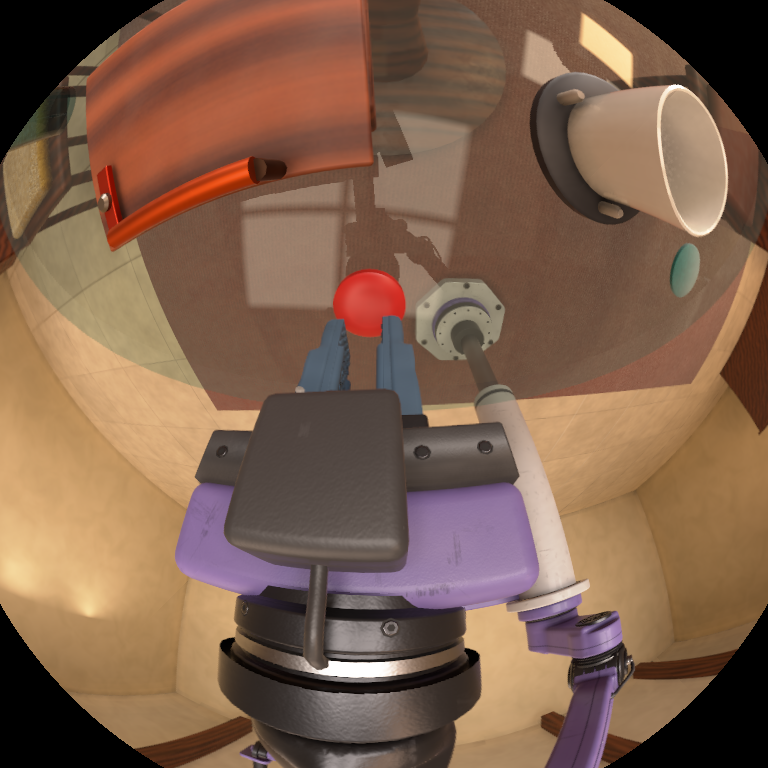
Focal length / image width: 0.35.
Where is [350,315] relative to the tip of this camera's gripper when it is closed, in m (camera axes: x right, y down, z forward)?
(-0.014, -0.025, 0.042)

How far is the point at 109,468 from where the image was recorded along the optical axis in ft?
5.945

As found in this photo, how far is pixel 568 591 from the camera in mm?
262

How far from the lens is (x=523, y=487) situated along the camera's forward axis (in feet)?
1.479

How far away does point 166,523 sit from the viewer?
8.430 ft

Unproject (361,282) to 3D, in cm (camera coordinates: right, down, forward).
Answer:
(-1.6, -7.3, 18.1)

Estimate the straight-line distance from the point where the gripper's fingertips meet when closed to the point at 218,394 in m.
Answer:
1.489

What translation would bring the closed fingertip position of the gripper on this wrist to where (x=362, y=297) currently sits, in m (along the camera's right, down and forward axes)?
(-0.005, -0.036, 0.032)

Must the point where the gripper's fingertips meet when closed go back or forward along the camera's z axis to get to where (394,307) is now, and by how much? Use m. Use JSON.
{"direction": "forward", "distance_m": 0.039}

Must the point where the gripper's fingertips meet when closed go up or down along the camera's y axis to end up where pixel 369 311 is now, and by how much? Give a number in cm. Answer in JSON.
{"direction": "up", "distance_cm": 2.7}

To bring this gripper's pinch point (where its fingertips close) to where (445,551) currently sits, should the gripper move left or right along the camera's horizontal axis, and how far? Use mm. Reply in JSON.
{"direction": "right", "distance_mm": 24}

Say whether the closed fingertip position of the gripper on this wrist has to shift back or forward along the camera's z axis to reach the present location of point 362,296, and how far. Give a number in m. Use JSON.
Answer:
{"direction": "forward", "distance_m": 0.031}

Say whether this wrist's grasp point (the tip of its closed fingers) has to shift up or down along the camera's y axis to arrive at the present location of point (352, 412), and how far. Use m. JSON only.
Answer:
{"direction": "down", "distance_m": 0.033}

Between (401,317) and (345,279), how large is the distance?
0.052 meters

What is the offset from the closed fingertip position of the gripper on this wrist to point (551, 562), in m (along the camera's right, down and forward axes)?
(0.303, 0.339, 0.171)

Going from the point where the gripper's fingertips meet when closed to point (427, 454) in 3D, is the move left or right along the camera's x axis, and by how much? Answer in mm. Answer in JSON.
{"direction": "right", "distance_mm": 23}

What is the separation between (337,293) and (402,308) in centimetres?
5.0

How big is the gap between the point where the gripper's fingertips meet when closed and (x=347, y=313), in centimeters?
5.1

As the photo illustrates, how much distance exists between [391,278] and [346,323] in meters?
0.050

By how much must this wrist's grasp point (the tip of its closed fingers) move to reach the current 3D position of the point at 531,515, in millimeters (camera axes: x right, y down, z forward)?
(288, 274, 250)
